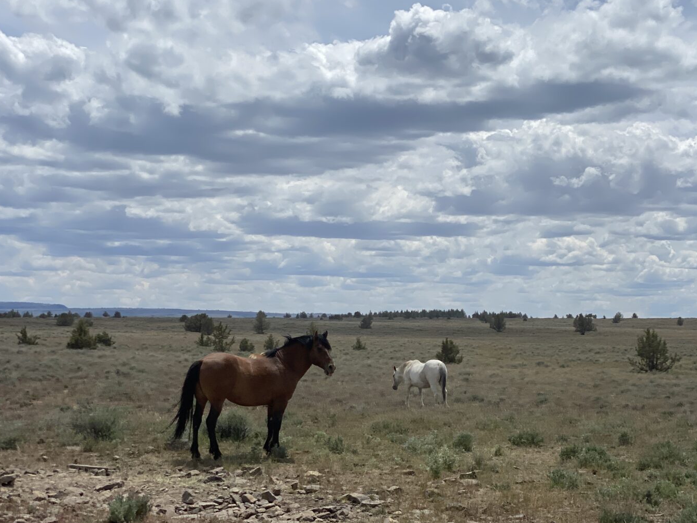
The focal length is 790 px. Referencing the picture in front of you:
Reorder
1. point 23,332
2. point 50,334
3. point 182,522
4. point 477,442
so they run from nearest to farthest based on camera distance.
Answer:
1. point 182,522
2. point 477,442
3. point 23,332
4. point 50,334

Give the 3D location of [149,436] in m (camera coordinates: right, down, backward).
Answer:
(-4.02, 3.54, -16.00)

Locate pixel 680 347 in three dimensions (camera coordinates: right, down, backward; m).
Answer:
(25.38, 6.61, -61.02)

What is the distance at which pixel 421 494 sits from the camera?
37.2 feet

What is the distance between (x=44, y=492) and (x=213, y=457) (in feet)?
11.1

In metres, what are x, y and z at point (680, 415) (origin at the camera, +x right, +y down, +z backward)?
(8.80, 4.08, -21.20)

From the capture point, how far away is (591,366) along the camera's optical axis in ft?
139

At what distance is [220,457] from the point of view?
543 inches

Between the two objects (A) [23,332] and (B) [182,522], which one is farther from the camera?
(A) [23,332]

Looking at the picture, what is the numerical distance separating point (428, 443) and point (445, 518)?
5.47m

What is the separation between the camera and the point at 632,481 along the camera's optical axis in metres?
12.4

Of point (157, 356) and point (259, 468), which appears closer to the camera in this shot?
point (259, 468)

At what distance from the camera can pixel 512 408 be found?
23.3 metres

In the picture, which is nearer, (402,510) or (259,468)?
(402,510)

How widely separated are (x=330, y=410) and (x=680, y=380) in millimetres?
17346

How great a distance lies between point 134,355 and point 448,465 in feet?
93.3

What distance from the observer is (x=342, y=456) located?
14208 millimetres

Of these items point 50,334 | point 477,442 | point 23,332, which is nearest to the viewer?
point 477,442

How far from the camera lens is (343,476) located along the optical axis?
41.3 feet

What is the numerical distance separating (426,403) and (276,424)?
11026 millimetres

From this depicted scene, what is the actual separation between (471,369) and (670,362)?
9.96 m

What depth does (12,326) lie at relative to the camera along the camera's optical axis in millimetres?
78568

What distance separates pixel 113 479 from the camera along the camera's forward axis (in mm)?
11994
